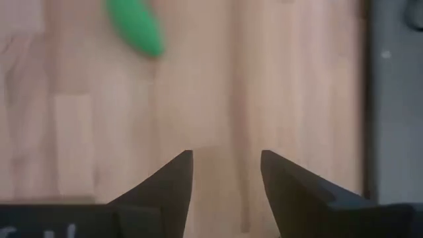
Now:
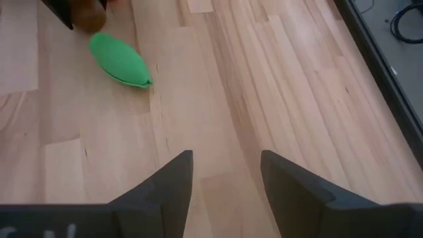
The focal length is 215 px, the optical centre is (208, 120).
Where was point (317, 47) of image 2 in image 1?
[325, 42]
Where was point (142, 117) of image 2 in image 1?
[148, 83]
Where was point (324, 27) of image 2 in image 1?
[339, 21]
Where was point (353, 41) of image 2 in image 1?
[359, 43]
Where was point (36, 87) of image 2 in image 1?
[42, 29]
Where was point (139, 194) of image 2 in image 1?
on the gripper
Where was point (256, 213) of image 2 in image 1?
[230, 181]
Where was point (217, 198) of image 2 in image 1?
[202, 164]
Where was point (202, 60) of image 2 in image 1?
[215, 34]
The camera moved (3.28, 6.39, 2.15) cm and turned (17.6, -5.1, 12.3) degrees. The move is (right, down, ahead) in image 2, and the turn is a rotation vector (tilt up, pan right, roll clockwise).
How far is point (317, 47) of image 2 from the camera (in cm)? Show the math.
Match in image 1: (325, 42)
Lens distortion: small
Without the rotation = (325, 42) rotated by (-17.6, 5.1, -12.3) degrees = (328, 85)
Disparity in y = 85 - 47 = 38 px
Pixels from centre = 85 - 120 = -35 px
Depth = (focal length * move down - pixels from centre * move ahead) / disparity = (215 * 6.39 - (-35) * 2.15) / 38 = (1373.85 - (-75.25)) / 38 = 1449.1 / 38 = 38.1 cm
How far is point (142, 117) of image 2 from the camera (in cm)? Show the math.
Match in image 1: (148, 83)
Lens distortion: small
Without the rotation = (148, 83) rotated by (-17.6, 5.1, -12.3) degrees = (169, 161)
Disparity in y = 161 - 117 = 44 px
Pixels from centre = 161 - 120 = 41 px
Depth = (focal length * move down - pixels from centre * move ahead) / disparity = (215 * 6.39 - 41 * 2.15) / 44 = (1373.85 - 88.15) / 44 = 1285.7 / 44 = 29.2 cm
